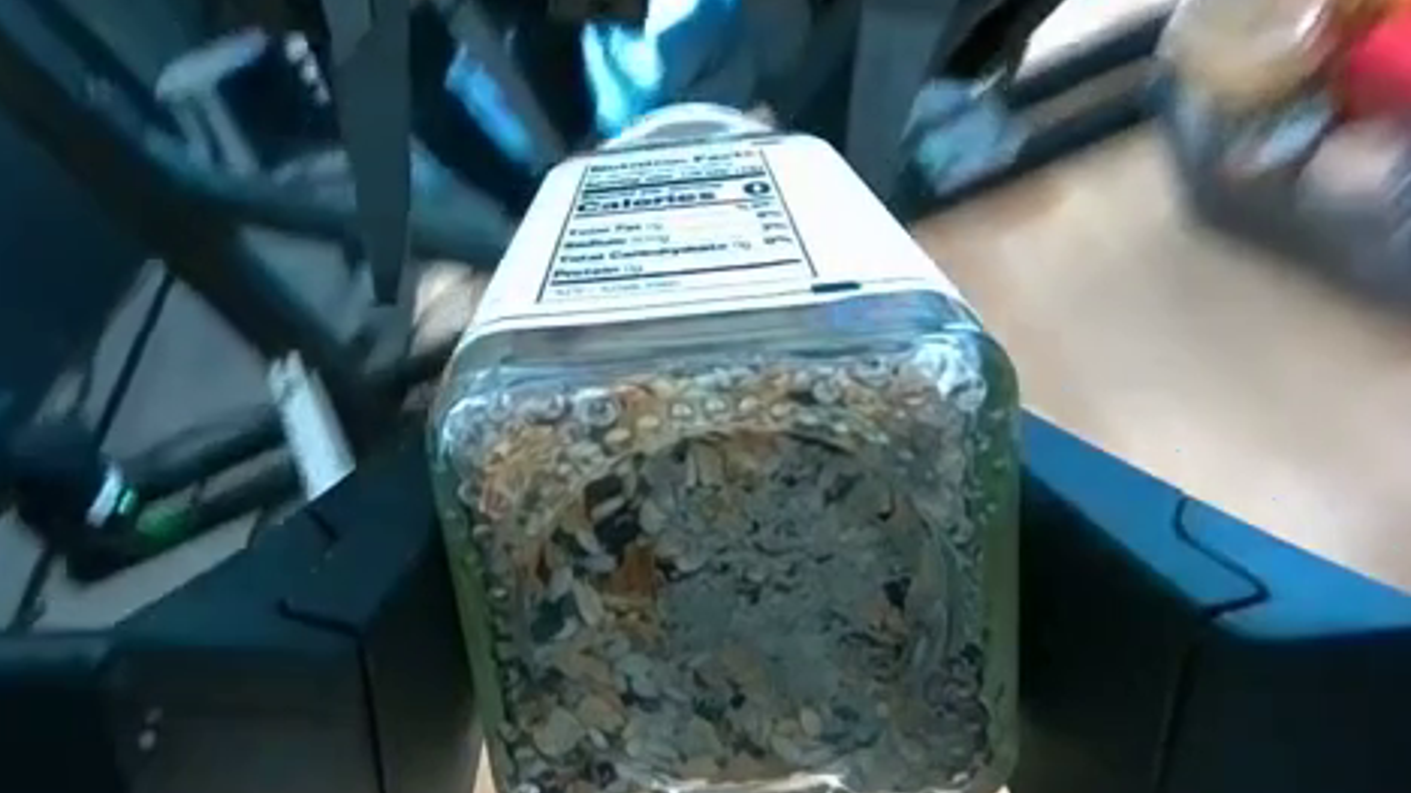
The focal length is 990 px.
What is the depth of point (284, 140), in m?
1.954
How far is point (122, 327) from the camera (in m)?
3.204
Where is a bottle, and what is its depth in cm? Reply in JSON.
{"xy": [728, 408], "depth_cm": 7.3}
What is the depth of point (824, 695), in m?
0.078
